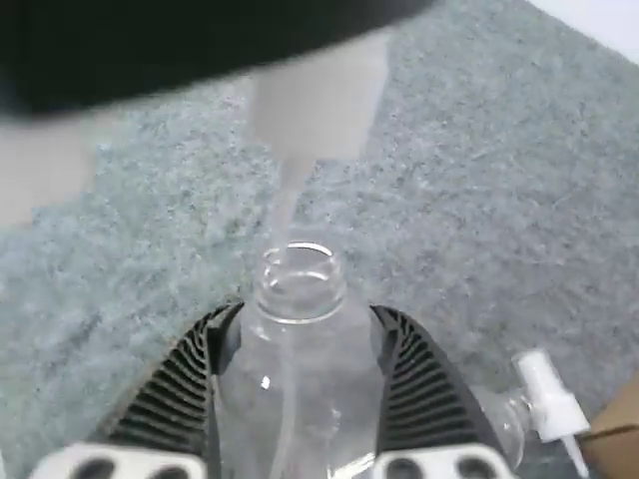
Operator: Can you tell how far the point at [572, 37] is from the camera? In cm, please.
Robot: The camera is 39.3 cm from the point at [572, 37].
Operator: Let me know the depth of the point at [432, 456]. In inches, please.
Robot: Close to 2.9 in.
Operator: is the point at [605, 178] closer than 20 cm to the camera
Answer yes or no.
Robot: No
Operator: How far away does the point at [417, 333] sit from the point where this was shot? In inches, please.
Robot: Depth: 4.4 in.
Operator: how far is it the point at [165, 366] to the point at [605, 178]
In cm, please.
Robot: My estimate is 32.4 cm.
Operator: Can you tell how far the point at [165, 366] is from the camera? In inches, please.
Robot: It's roughly 3.9 in from the lens.
